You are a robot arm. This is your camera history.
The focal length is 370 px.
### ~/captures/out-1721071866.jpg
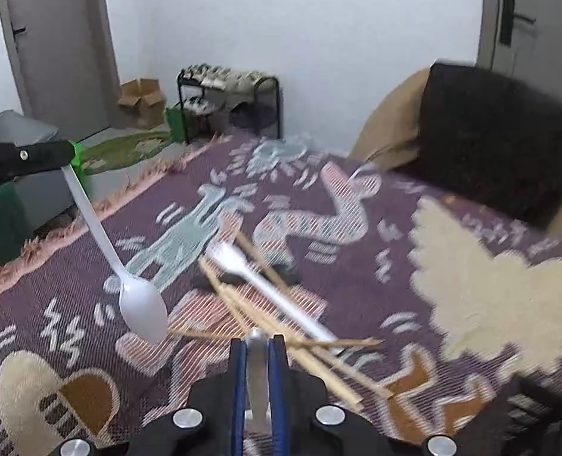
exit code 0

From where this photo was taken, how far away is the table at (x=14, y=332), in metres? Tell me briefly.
0.30 m, roughly.

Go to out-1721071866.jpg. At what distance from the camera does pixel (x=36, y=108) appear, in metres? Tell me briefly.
Around 2.04 m.

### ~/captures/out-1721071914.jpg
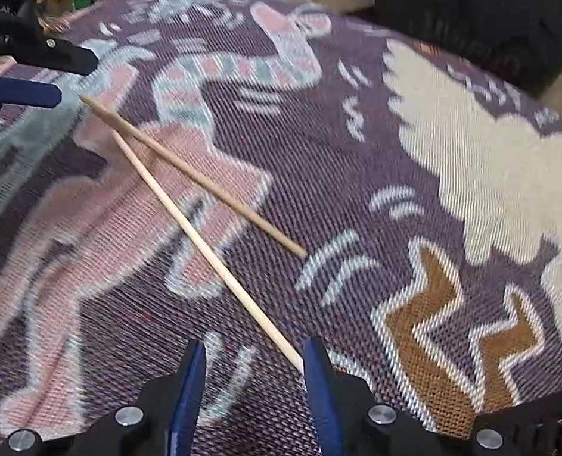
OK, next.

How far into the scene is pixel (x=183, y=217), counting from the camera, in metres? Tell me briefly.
0.19 m, roughly.

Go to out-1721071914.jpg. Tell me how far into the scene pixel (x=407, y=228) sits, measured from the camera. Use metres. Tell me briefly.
Around 0.20 m.

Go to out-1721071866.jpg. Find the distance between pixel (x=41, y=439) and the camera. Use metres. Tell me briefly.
That's 0.22 m.

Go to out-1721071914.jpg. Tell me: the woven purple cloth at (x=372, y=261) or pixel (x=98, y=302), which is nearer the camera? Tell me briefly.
Pixel (x=98, y=302) is the nearer one.

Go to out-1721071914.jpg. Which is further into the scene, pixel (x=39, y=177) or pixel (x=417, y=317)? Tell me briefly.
Pixel (x=39, y=177) is the more distant one.

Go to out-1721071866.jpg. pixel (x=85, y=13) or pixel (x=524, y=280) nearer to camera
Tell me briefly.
That's pixel (x=524, y=280).

